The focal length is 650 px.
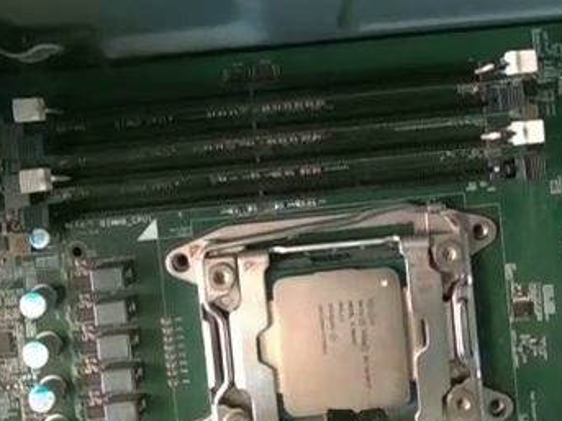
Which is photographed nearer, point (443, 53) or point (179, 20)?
point (179, 20)

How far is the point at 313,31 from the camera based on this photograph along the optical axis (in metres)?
0.188

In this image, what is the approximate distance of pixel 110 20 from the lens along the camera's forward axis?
17.0 cm

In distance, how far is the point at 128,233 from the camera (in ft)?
0.674

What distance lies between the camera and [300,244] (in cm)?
20.1

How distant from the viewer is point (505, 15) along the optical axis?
190 mm

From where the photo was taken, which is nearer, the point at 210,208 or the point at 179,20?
the point at 179,20

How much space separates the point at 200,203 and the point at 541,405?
0.125 meters

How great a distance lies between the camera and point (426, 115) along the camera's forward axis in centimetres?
19.7

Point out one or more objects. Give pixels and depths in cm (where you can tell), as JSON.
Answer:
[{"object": "cpu cover", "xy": [231, 341], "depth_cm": 20.2}, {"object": "thin wire locking lever", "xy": [330, 225]}]

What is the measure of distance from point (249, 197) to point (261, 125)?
2.3cm

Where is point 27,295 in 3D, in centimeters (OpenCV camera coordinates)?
(-7.6, 2.5, 19.9)

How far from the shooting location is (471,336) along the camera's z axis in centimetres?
19.9

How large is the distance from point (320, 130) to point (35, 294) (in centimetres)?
9.9

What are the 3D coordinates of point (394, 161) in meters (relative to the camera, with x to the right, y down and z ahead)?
(0.035, -0.015, 0.199)

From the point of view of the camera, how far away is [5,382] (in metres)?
0.210

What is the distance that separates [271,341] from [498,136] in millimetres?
93
